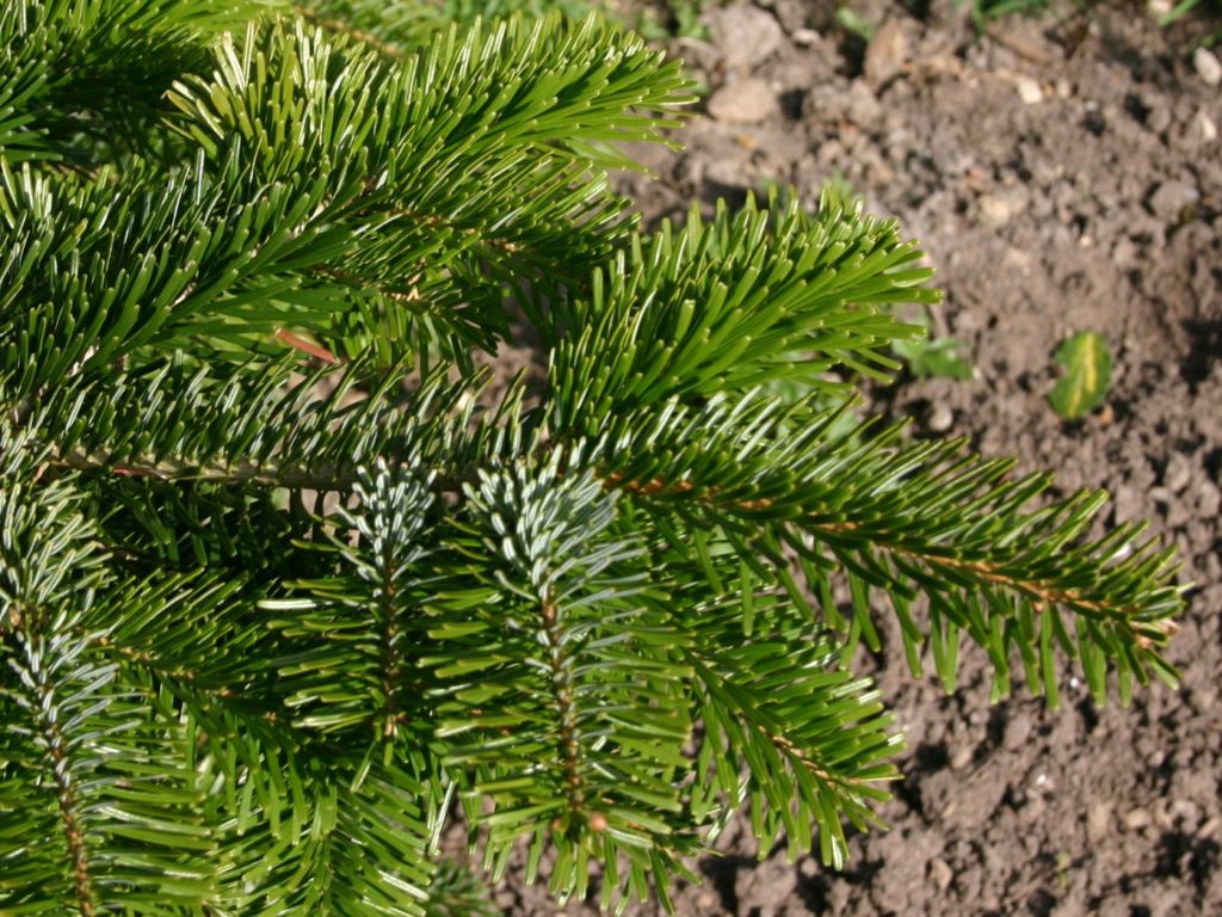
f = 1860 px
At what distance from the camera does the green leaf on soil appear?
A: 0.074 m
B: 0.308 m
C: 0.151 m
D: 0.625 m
D
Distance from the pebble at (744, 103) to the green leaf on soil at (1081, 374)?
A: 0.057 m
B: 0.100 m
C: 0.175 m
C
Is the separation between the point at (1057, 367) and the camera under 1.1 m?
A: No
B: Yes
B
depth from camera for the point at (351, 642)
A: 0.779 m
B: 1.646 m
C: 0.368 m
C
